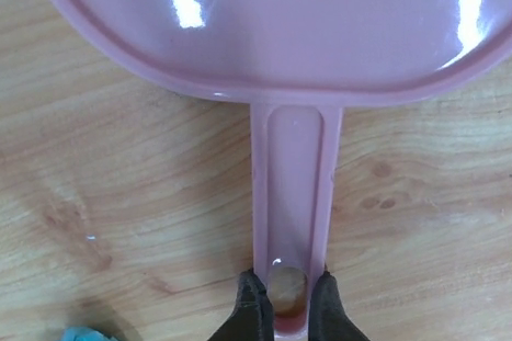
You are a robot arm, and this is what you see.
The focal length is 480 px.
Operator: In this gripper camera view, is the dustpan handle too wide to fit between fingers that open to 1 centimetre?
Robot: yes
Operator: in the photo, does the pink dustpan have to go down or up to get to the dustpan handle?
Robot: down
